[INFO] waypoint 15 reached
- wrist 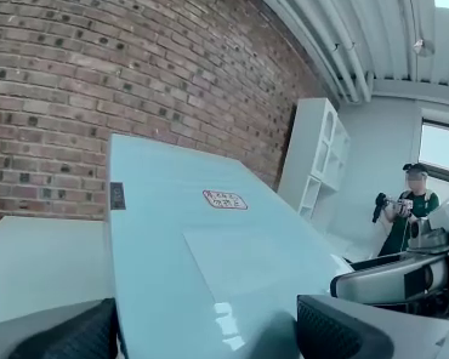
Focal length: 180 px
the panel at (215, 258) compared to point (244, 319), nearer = point (244, 319)
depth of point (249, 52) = 119.1 cm
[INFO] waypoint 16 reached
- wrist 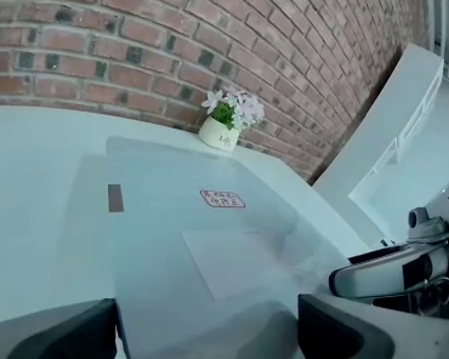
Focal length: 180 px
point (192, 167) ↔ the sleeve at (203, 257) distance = 9.2 cm
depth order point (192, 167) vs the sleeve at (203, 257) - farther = point (192, 167)
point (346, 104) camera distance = 100.5 cm
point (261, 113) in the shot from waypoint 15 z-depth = 137.0 cm
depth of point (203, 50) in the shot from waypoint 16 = 47.5 cm
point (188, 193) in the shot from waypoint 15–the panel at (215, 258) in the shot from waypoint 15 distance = 5.1 cm
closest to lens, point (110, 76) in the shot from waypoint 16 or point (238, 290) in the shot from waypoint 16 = point (238, 290) in the shot from waypoint 16
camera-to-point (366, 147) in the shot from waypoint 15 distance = 206.6 cm
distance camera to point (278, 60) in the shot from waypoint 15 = 141.2 cm
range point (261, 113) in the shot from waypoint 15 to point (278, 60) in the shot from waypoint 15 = 52.8 cm
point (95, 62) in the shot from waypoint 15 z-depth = 62.2 cm
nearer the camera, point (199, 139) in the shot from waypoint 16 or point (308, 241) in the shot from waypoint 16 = point (308, 241) in the shot from waypoint 16
